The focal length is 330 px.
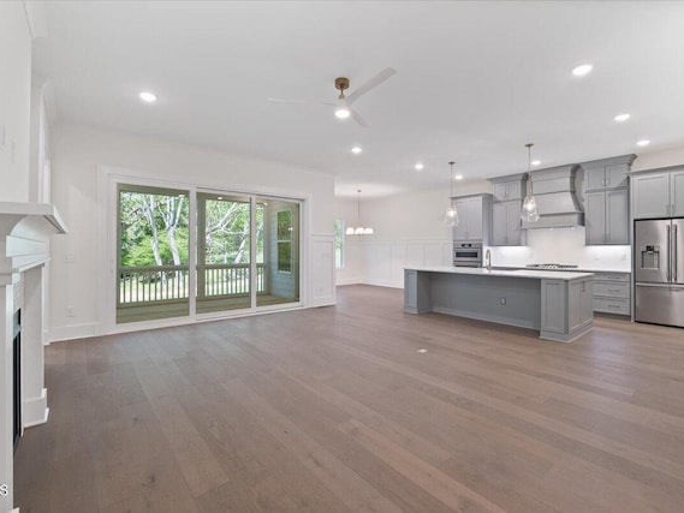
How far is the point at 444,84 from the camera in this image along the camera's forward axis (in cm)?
339

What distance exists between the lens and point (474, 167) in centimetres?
691

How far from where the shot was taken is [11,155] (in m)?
2.05

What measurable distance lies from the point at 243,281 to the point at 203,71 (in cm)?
397

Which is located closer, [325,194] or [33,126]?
[33,126]

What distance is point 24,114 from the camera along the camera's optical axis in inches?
95.9

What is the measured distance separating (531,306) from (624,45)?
11.3 feet

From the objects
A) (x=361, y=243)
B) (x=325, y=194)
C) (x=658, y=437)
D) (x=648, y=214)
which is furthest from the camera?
(x=361, y=243)

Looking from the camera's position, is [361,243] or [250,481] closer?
[250,481]

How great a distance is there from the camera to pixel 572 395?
267cm

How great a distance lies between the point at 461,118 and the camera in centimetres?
428

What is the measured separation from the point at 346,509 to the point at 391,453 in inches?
19.6

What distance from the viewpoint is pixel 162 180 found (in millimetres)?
5317

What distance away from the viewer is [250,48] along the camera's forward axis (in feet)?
9.36

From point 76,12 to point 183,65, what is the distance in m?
0.80

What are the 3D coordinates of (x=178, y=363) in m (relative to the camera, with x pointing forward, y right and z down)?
(3.63, -1.76, 1.15)

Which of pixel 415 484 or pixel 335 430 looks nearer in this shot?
pixel 415 484

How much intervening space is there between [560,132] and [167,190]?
6.11 metres

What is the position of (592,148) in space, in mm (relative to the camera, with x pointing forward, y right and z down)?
(5419, 4194, -1809)

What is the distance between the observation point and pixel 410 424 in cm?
230

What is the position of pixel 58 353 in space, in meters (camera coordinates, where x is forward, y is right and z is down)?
(3.98, -3.31, 1.14)

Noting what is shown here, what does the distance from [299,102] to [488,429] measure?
312 cm

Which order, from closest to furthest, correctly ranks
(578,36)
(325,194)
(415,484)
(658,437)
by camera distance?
(415,484) → (658,437) → (578,36) → (325,194)
